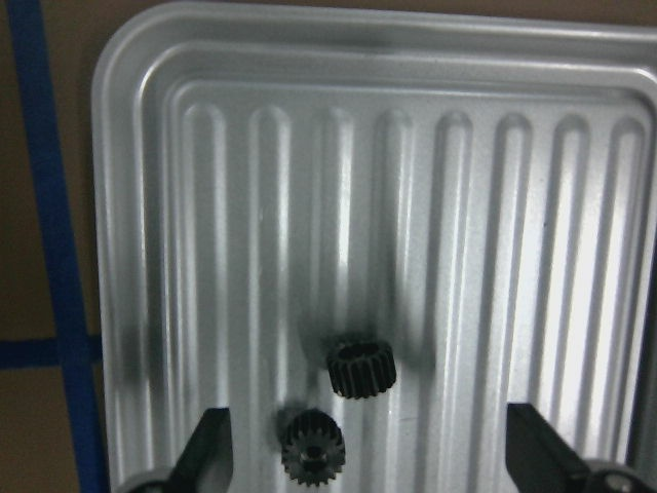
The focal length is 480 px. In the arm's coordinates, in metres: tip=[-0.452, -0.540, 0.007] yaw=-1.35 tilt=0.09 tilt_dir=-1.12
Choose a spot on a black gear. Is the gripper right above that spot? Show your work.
Black gear: pixel (358, 368)
Where the gripper would land: (359, 400)
Gap right in the image ≈ -0.003 m
Gap up in the image ≈ 0.019 m
Image right, in the arm's axes = (cos(yaw), sin(yaw)) = (cos(-1.35), sin(-1.35)) = (0.219, -0.976)
Image up, in the arm's axes = (-sin(yaw), cos(yaw)) = (0.976, 0.219)
Move = gap right · image right + gap up · image up = -0.003 · (0.219, -0.976) + 0.019 · (0.976, 0.219) = (0.018, 0.007) m
New position = tip + move = (-0.452, -0.540) + (0.018, 0.007) = (-0.434, -0.533) m
Distance to move = √(0.018² + 0.007²) = 0.019 m
Lined up (within 0.02 m)? 0.019 < 0.02, so yes
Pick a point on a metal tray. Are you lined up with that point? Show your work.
Metal tray: pixel (575, 204)
Where the gripper would land: (359, 400)
Gap right in the image ≈ 0.078 m
Gap up in the image ≈ 0.071 m
Image right, in the arm's axes = (cos(yaw), sin(yaw)) = (cos(-1.35), sin(-1.35)) = (0.219, -0.976)
Image up, in the arm's axes = (-sin(yaw), cos(yaw)) = (0.976, 0.219)
Move = gap right · image right + gap up · image up = 0.078 · (0.219, -0.976) + 0.071 · (0.976, 0.219) = (0.086, -0.061) m
New position = tip + move = (-0.452, -0.540) + (0.086, -0.061) = (-0.366, -0.601) m
Distance to move = √(0.086² + (-0.061)²) = 0.105 m
Lined up (within 0.02 m)? 0.105 ≥ 0.02, so no
